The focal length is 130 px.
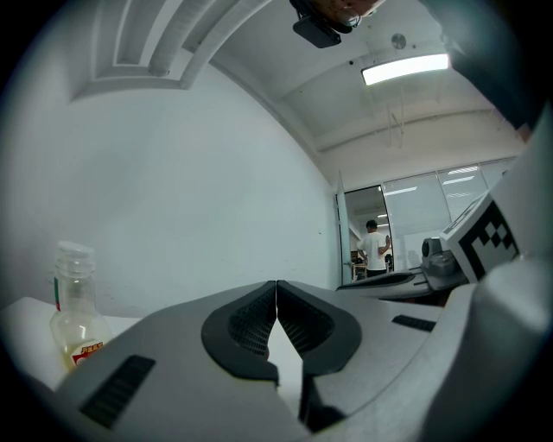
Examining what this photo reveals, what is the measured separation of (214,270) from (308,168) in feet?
5.53

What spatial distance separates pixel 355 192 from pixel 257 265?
2430mm

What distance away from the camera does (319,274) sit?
4.684 ft

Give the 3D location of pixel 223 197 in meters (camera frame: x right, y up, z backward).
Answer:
(-0.281, 0.121, -0.660)

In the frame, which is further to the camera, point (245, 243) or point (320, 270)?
point (320, 270)

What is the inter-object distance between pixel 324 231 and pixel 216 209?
150.6 cm

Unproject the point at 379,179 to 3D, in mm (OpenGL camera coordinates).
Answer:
(1903, 738, -1974)

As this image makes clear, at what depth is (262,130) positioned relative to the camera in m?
1.03

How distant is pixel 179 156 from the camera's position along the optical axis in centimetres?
49.2

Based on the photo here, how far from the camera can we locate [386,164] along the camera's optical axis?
1903 millimetres

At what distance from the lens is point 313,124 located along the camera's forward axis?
2212 millimetres

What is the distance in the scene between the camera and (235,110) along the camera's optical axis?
0.81 meters

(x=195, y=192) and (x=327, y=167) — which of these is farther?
(x=327, y=167)

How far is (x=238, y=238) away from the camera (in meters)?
0.70

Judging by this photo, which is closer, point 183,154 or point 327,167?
point 183,154

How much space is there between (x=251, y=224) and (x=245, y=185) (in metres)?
0.25

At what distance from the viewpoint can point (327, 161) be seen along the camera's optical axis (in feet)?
8.97

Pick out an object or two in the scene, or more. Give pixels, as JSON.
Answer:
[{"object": "bottle", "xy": [77, 311]}]
